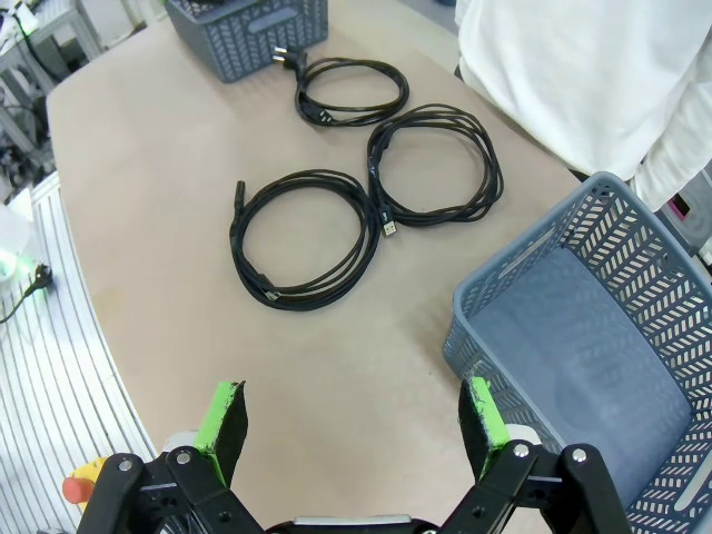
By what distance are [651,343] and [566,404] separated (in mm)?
135

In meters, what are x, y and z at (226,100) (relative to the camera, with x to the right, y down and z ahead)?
(-0.196, -0.266, 0.548)

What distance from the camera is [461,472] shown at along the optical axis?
34.0 centimetres

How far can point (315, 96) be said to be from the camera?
1.773ft

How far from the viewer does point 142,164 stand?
0.506m

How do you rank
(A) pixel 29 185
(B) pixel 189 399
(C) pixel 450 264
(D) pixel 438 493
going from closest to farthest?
1. (D) pixel 438 493
2. (B) pixel 189 399
3. (C) pixel 450 264
4. (A) pixel 29 185

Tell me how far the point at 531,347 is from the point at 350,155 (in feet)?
1.025

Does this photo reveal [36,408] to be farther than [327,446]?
Yes

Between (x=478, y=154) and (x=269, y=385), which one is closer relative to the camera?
(x=269, y=385)

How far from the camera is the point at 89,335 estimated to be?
55.2 cm

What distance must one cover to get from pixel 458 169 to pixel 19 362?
2.609 ft

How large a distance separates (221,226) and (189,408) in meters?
0.212

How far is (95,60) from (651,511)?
115.6cm

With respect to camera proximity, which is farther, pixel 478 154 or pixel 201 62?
pixel 201 62

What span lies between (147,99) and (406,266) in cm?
51.3

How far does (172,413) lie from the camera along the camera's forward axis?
1.216 feet

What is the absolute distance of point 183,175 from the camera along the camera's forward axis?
1.613 ft

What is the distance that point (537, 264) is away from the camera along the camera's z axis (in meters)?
0.419

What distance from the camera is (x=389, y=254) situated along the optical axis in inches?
17.10

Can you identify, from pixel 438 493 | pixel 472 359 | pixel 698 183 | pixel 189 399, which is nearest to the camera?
pixel 472 359

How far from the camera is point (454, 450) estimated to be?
349 mm

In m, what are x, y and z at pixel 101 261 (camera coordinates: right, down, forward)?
(-0.326, -0.019, 0.445)

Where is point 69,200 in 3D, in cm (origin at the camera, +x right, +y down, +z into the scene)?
(-42.9, -11.4, 48.9)
